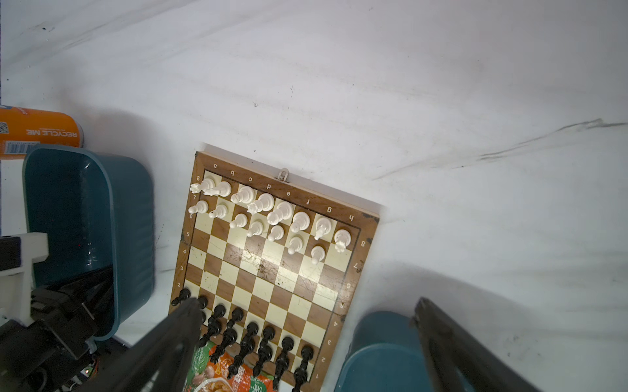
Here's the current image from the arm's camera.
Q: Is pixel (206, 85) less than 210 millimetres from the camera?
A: No
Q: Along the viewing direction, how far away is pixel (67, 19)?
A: Roughly 33.3 centimetres
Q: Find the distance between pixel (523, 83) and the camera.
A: Roughly 20.4 centimetres
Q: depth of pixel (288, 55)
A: Roughly 25.5 centimetres
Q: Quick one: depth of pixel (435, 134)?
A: Roughly 22.7 centimetres
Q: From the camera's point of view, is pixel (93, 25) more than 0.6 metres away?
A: No
